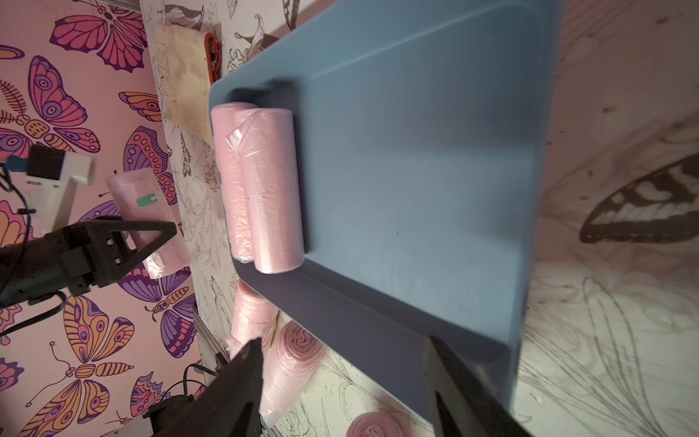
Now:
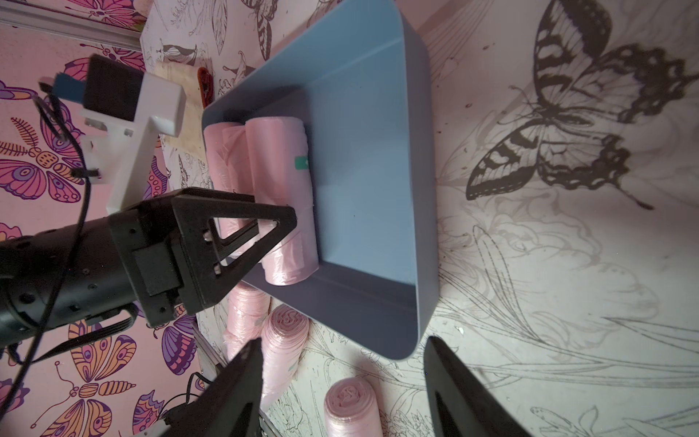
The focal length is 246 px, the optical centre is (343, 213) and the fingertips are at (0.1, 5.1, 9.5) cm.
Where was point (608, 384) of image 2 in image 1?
out of view
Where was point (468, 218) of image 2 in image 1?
[578, 266]
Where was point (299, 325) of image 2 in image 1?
[314, 346]
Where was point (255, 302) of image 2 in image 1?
[262, 310]
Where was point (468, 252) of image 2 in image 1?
[568, 309]
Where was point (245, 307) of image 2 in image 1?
[252, 314]
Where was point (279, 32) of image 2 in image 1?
out of view
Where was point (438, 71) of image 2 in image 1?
[563, 53]
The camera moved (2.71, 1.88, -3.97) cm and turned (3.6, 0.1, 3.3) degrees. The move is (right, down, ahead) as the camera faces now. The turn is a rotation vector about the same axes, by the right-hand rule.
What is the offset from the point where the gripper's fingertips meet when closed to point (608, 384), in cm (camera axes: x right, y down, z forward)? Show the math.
In image 1: out of view, so can't triangulate
Depth ≈ 11.2 cm
Right of the camera ≈ 12.1 cm
Down from the camera ≈ 7.3 cm
Offset = (right, down, depth) − fingertips = (12.1, 7.3, 11.2) − (0.1, 5.1, 9.5) = (12.0, 2.2, 1.7) cm
If I closed now, would that point be between the fingertips? no
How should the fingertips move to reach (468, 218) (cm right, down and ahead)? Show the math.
In image 1: (578, 266)
Lens distortion: small
With the camera's turn undone = (578, 266) rotated by (-3.6, -0.1, -3.3) degrees = (584, 268)
Disparity in x = 584 − 468 = 116 px
Pixels from centre = 584 − 343 = 241 px
Depth = (focal length × move right − pixels from centre × move ahead) / disparity = (246 × 2.71 − 241 × (-3.97)) / 116 = (666.66 − (-956.77)) / 116 = 1623.43 / 116 = 14.0 cm
Right of the camera = (x − centre x) × depth / focal length = (468 − 343) × 14.0 / 246 = 7.1 cm
Down from the camera = (y − centre y) × depth / focal length = (218 − 213) × 14.0 / 246 = 0.3 cm
Offset = (right, down, depth) − fingertips = (7.1, 0.3, 14.0) − (0.1, 5.1, 9.5) = (7.0, -4.8, 4.5) cm
If I closed now, would that point be between the fingertips? no
